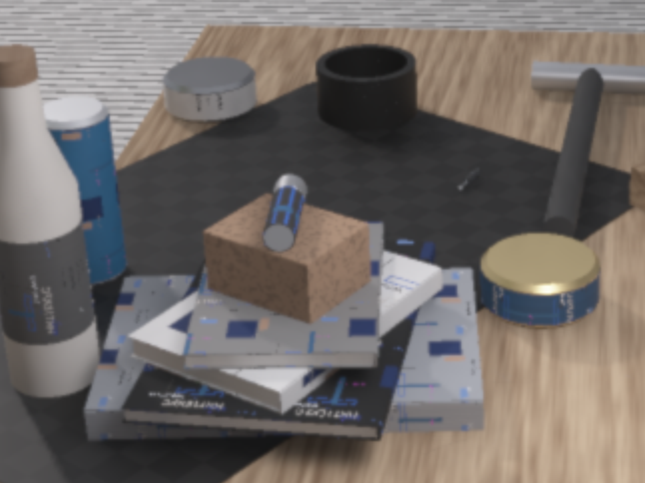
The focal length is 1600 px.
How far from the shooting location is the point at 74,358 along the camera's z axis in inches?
41.81

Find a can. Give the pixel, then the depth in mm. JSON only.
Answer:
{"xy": [210, 90], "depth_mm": 1439}

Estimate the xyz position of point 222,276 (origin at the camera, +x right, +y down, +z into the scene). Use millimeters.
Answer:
(-65, 23, 1048)

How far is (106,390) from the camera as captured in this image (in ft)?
3.382

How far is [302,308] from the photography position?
1.014 metres

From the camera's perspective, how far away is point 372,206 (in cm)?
129.2

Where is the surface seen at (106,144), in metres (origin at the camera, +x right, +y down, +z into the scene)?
(-0.155, -0.070, 1.156)

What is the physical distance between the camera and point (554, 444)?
0.993 meters

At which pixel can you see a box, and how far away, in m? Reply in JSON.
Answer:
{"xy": [294, 272], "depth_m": 1.005}

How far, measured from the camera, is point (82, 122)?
1136 millimetres

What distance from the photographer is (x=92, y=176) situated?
1.155 metres

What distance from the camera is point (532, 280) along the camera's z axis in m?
1.102
